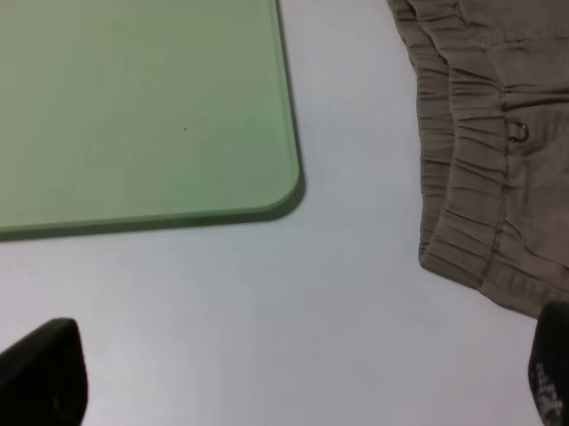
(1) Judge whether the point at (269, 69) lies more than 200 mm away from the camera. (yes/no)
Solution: yes
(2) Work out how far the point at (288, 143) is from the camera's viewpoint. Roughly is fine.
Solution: 411 mm.
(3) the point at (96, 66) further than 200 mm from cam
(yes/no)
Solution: yes
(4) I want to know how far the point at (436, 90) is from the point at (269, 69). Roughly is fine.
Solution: Somewhere around 135 mm.
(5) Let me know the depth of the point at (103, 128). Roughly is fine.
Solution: 409 mm.
